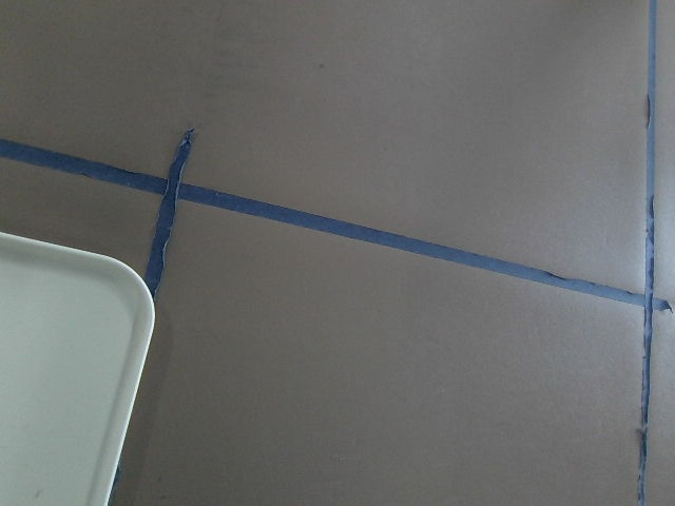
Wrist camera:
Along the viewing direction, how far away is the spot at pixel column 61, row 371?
About 261 mm.

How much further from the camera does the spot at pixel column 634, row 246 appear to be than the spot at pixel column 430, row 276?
The spot at pixel column 634, row 246 is 78 mm farther back.

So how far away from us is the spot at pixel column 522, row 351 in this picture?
373 mm from the camera.

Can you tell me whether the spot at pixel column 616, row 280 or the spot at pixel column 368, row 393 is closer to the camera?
The spot at pixel column 368, row 393, it seems.

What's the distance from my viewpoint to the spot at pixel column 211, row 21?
The depth is 318 mm.

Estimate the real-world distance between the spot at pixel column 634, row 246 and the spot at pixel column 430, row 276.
Around 210 mm, point to point.

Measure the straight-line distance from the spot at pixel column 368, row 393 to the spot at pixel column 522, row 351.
About 131 mm.

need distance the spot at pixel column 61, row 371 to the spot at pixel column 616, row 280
I'd say 417 mm.

